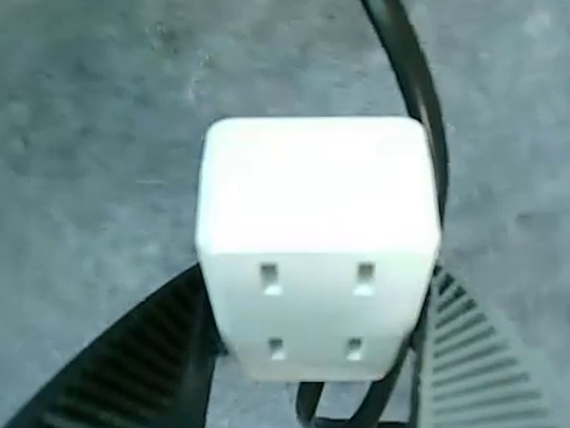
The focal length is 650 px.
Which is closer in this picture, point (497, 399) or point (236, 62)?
point (497, 399)

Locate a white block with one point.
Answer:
(313, 208)

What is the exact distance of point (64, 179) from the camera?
185mm

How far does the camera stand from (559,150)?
0.166 metres

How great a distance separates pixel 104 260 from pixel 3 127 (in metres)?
0.047

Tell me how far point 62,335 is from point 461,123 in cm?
13.5

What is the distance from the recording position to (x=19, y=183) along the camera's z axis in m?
0.187

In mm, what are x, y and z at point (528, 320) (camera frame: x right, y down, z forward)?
(68, 30, 185)

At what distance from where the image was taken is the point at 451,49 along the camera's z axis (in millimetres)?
159

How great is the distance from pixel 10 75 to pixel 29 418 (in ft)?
0.384

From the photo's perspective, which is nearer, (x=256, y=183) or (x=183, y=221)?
(x=256, y=183)

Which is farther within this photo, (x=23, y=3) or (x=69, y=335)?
(x=69, y=335)

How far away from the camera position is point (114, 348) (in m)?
0.101

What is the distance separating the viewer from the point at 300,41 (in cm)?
16.3

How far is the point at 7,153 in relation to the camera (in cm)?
18.4

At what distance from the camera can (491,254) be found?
179 millimetres

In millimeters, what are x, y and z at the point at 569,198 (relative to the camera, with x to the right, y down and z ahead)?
(74, -4, 170)

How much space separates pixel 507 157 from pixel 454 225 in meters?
0.023
